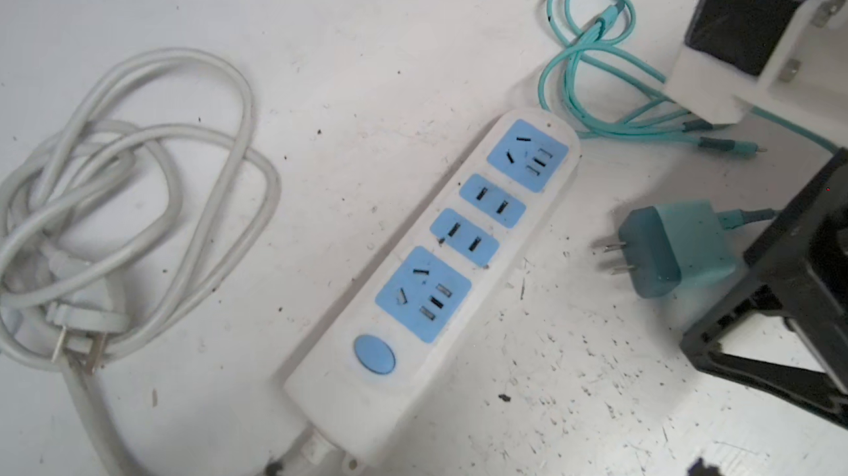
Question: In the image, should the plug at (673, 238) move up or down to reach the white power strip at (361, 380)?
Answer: down

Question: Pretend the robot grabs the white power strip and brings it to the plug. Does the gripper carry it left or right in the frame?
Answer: right

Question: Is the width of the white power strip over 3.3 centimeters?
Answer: yes

